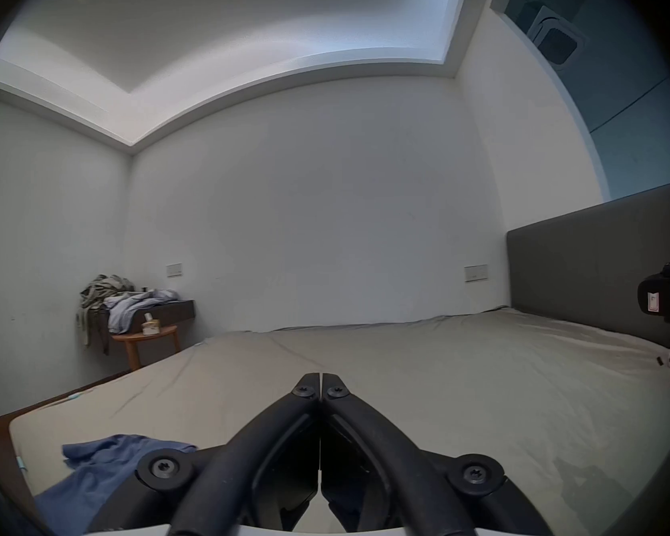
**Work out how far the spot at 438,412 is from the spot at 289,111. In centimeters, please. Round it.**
195

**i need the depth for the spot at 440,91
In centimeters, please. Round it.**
134

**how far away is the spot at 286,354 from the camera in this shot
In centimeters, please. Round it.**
96

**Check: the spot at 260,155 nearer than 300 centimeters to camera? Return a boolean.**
True

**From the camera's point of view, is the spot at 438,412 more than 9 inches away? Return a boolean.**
True

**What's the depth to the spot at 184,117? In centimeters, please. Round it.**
146

